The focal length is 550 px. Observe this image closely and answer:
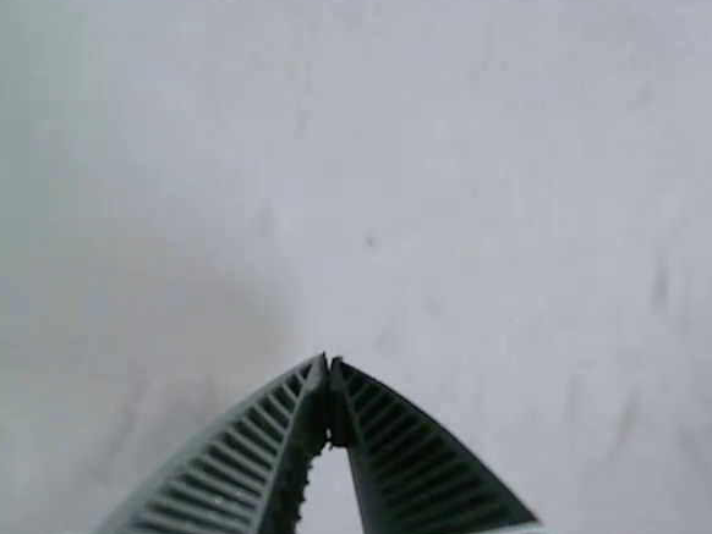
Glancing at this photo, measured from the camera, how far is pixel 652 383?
0.527 ft

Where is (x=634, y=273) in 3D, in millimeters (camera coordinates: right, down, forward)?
(83, 2, 165)

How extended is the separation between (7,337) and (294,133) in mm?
100

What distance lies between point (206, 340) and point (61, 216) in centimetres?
5.5

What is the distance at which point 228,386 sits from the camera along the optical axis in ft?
0.514

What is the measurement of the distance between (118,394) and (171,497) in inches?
3.17

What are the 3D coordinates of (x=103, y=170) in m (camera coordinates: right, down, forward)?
(-0.074, -0.028, 0.163)

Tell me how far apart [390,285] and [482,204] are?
0.037 meters

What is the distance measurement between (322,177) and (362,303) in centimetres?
4.0

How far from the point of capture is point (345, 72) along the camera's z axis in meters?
0.171

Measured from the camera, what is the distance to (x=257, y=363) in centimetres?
15.8

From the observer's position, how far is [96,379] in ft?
0.510

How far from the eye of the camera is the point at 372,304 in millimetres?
162

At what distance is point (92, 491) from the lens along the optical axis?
0.151 m

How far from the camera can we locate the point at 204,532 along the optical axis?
0.080m

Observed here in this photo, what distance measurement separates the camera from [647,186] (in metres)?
0.169

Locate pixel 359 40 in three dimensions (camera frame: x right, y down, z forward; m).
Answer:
(0.001, -0.070, 0.172)

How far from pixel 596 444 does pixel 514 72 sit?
114 mm
